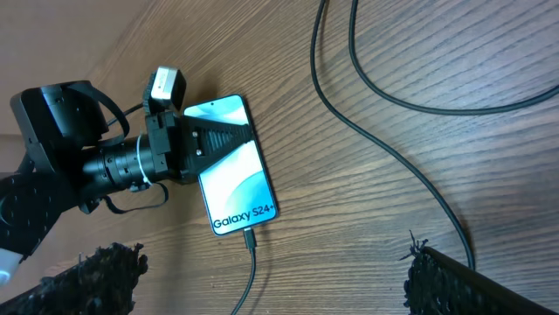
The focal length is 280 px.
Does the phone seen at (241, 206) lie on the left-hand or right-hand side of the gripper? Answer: left
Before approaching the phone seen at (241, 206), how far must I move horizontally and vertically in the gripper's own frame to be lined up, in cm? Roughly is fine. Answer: left by 4, then down by 12
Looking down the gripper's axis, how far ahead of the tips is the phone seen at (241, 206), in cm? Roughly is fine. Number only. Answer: 21
